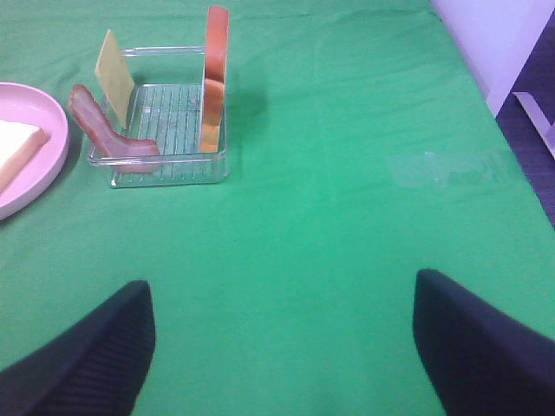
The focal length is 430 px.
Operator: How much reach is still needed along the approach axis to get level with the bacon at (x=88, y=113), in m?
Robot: 0.324 meters
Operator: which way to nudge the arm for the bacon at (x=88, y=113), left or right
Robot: left
